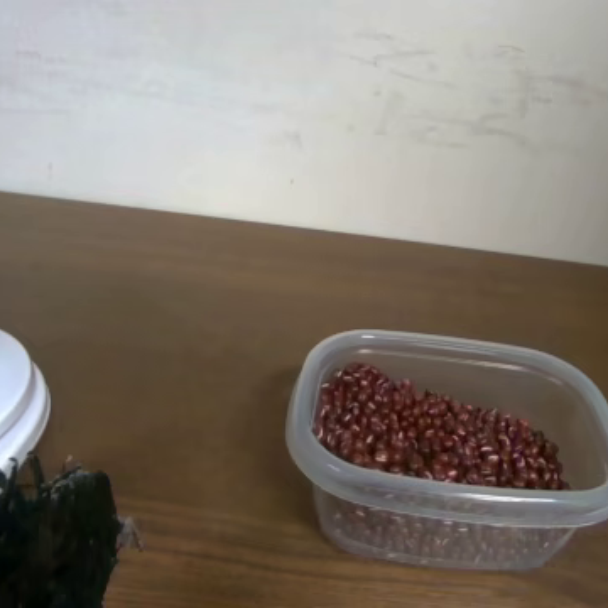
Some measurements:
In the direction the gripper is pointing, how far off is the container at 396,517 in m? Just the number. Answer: 0.107
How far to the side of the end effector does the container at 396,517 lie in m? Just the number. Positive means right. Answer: 0.004
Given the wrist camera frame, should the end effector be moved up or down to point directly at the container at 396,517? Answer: down
